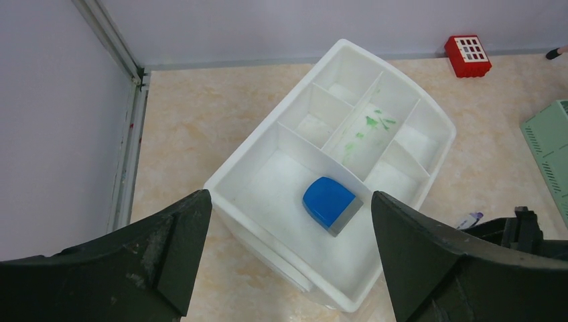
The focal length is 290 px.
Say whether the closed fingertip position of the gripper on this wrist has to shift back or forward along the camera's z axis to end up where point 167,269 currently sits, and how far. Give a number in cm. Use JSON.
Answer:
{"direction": "back", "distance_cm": 5.0}

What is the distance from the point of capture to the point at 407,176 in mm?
322

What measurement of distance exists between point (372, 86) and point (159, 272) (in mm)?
287

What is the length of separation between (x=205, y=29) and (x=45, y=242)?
0.462 meters

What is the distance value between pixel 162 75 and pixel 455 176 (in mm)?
642

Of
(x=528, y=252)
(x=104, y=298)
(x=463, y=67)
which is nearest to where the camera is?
(x=104, y=298)

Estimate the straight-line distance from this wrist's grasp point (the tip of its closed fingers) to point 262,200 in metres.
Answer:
0.162

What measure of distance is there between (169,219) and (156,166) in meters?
0.488

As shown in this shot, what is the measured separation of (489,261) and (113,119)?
0.677 meters

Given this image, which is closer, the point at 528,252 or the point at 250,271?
the point at 528,252

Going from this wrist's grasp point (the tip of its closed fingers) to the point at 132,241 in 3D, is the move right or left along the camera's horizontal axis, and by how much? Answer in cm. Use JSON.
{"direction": "left", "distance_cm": 4.4}

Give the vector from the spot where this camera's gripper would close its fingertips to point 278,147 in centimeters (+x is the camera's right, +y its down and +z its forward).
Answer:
(-1.2, -3.5, 17.9)

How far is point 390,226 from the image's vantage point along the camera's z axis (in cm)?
11.9

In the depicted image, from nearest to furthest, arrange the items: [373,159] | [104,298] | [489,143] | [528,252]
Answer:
[104,298]
[528,252]
[373,159]
[489,143]

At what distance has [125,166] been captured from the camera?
23.00 inches

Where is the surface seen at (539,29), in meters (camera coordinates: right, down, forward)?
(0.587, -0.308, 0.670)

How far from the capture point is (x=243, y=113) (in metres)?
0.598

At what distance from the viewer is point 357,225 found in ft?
0.979

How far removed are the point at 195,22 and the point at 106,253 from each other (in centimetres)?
60.6

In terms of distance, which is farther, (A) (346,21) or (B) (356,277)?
(A) (346,21)

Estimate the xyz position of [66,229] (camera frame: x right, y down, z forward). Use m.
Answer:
(-0.342, 0.105, 0.441)

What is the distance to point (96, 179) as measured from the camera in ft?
1.718

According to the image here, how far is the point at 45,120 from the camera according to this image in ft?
1.350

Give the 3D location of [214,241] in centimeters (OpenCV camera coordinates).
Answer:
(-12.5, 13.5, 48.9)

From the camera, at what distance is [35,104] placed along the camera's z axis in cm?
39.6

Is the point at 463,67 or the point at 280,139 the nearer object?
the point at 280,139

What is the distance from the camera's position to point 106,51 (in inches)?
22.84
